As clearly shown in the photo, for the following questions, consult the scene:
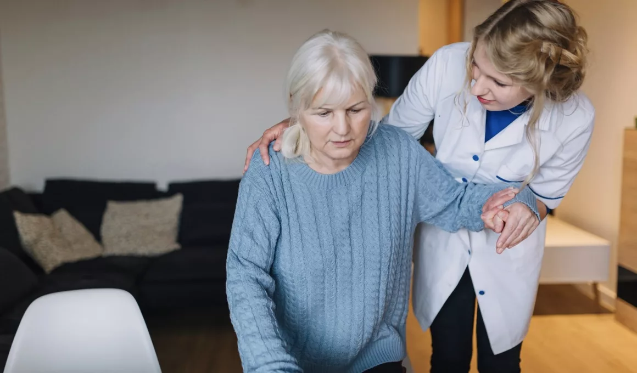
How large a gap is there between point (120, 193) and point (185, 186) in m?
0.44

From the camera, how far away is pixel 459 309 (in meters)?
1.86

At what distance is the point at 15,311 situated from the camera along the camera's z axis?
9.31 feet

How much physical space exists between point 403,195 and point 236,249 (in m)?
0.46

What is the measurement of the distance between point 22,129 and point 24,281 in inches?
62.2

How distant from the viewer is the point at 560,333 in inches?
135

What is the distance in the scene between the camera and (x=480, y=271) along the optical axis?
182 cm

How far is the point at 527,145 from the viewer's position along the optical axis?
1.71m

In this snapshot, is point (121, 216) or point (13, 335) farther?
point (121, 216)

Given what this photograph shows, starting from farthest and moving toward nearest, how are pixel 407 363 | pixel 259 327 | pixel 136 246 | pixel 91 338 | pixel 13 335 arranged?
pixel 136 246 → pixel 13 335 → pixel 407 363 → pixel 91 338 → pixel 259 327

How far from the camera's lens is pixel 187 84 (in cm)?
431

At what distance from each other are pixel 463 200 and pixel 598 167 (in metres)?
2.98

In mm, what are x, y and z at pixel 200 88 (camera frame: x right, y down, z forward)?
(-850, -708, 4316)

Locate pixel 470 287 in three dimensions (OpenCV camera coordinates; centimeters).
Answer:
(47, 31, 185)

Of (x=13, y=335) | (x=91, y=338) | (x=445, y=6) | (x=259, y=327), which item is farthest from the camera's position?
(x=445, y=6)

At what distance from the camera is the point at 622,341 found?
3.36m

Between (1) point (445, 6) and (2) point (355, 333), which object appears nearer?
(2) point (355, 333)

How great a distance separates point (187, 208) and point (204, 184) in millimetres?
211

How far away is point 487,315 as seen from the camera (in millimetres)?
1828

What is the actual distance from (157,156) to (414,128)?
2909 millimetres

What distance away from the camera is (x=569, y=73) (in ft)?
4.78

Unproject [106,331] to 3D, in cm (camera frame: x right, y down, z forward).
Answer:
(-57, 39, 162)

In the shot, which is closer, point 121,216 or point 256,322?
point 256,322
